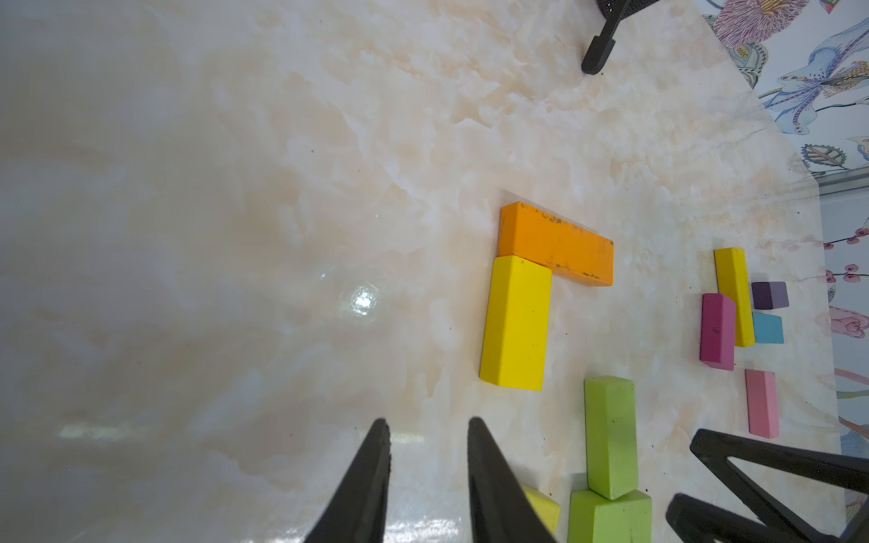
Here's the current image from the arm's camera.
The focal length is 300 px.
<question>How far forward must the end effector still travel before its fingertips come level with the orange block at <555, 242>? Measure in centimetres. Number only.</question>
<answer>9.6</answer>
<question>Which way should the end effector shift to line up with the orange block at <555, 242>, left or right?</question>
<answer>right</answer>
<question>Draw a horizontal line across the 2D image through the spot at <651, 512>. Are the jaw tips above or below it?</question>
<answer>above</answer>
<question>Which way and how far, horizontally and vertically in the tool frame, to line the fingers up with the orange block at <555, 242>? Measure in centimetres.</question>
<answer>7.0 right, 2.2 up</answer>
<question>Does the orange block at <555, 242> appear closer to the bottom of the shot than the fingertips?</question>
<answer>no</answer>
